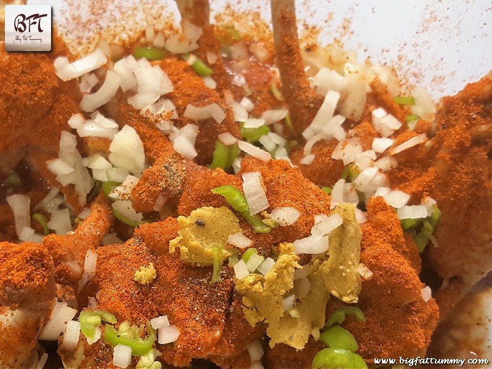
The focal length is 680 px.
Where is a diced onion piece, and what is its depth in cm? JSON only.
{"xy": [82, 66], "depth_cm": 24.9}
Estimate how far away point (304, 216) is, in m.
0.215
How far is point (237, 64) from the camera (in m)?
0.300
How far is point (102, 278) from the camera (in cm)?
21.7
